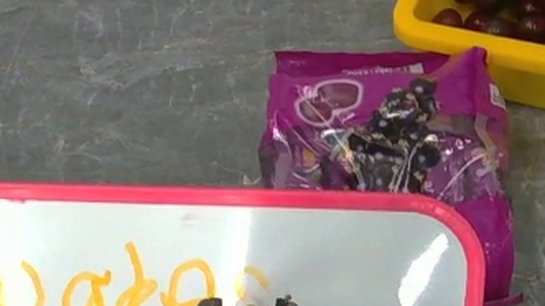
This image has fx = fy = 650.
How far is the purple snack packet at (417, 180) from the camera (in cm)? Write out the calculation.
True size ≈ 12.2 cm
Edges: (266, 183), (501, 179)
Size in the image = √((501 − 266)² + (183 − 179)²) = 235 px
Depth = focal length × true size ÷ size in the image = 650 × 12.2 ÷ 235 = 33.7 cm
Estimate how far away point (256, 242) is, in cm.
21.4
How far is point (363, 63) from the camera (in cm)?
38.6
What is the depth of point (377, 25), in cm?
45.6
